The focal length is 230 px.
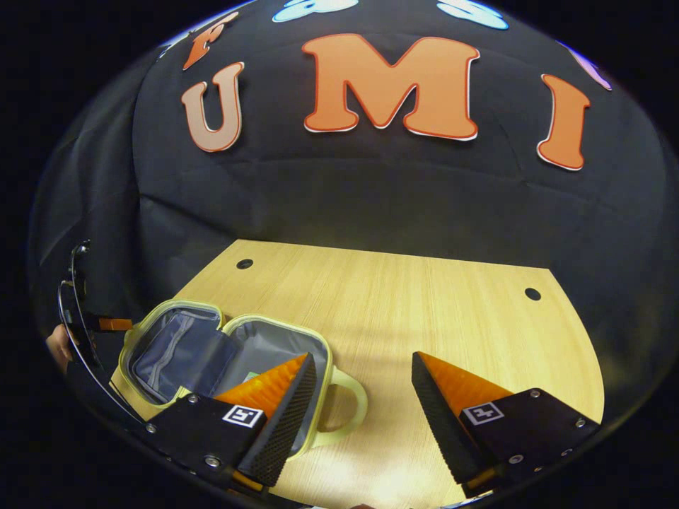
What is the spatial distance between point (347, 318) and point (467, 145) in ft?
1.57

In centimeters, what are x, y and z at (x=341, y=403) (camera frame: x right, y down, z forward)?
(-0.1, 26.1, 29.4)

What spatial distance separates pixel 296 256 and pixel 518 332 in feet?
2.03

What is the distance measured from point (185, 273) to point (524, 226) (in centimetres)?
100.1

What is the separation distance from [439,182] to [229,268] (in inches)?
23.57

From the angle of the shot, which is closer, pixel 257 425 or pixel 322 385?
pixel 257 425

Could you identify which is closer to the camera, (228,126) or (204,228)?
(228,126)

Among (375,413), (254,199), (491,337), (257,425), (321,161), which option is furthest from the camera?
(254,199)

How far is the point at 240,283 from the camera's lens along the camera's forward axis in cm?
56.3

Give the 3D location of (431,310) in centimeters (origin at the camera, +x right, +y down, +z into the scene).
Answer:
(20.2, 13.6, 46.8)

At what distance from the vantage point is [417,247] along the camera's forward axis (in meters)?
0.60

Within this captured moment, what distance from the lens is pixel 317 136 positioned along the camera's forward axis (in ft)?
1.46

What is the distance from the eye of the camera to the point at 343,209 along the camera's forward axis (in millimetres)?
575

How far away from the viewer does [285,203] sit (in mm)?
603

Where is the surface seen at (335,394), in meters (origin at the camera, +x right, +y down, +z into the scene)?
(-0.010, 0.250, 0.309)

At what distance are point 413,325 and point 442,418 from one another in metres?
0.39

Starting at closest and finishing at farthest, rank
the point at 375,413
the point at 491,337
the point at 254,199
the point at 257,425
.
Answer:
the point at 257,425 → the point at 375,413 → the point at 491,337 → the point at 254,199

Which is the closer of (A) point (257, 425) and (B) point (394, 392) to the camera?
(A) point (257, 425)

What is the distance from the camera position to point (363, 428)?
254 millimetres

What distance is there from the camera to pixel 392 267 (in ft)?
1.97

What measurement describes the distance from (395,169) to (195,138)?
542mm

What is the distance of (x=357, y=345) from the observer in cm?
40.1

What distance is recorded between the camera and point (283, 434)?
70 millimetres
